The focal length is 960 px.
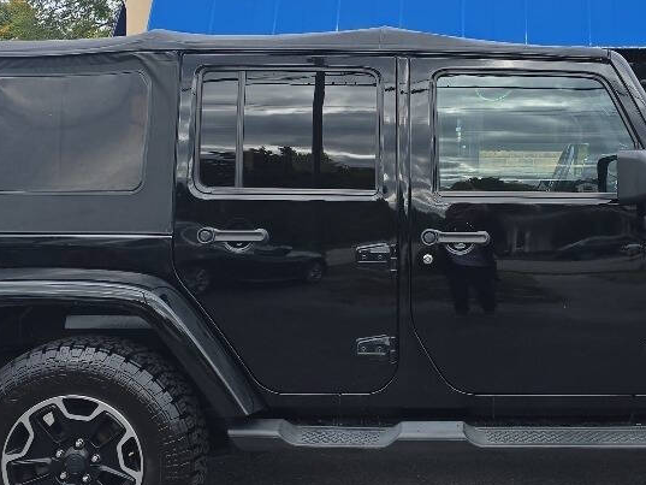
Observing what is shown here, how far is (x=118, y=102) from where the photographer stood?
3760 millimetres

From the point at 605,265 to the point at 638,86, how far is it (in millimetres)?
709

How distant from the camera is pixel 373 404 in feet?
12.0

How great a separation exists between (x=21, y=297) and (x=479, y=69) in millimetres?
1832

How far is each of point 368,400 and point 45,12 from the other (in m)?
38.3

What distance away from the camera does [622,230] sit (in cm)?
338

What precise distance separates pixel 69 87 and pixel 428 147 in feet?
4.56

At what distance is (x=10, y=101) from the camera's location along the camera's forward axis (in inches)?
152

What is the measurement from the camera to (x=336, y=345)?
3.58 meters

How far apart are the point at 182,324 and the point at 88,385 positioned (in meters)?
0.39

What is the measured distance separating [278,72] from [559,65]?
1.06 metres

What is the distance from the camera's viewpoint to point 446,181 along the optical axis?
3.52m

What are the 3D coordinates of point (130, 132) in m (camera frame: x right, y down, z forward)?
(-0.70, -0.41, 3.73)

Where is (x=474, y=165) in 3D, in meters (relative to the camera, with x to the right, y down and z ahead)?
(0.56, -0.28, 3.51)

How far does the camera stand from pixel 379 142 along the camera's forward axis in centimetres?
356

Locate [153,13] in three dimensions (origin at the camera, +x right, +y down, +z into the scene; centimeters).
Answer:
(-211, -290, 1254)

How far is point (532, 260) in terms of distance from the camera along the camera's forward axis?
3433mm

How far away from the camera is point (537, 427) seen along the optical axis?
3.56 metres
